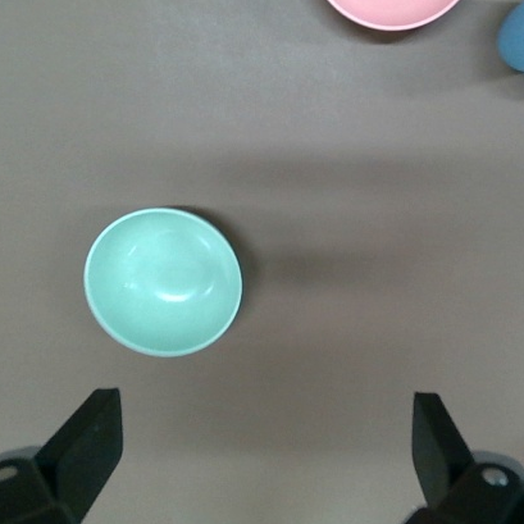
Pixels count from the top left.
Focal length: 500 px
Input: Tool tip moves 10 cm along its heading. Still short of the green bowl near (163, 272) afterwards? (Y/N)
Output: Y
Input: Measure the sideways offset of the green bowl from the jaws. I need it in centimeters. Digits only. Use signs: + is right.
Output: -12.0
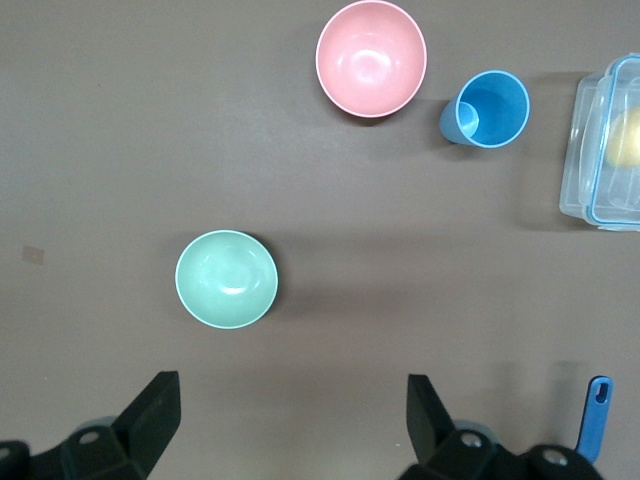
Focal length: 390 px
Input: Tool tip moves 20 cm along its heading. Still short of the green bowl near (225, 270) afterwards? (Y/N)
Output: Y
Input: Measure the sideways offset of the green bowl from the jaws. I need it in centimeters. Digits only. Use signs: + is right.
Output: -12.4
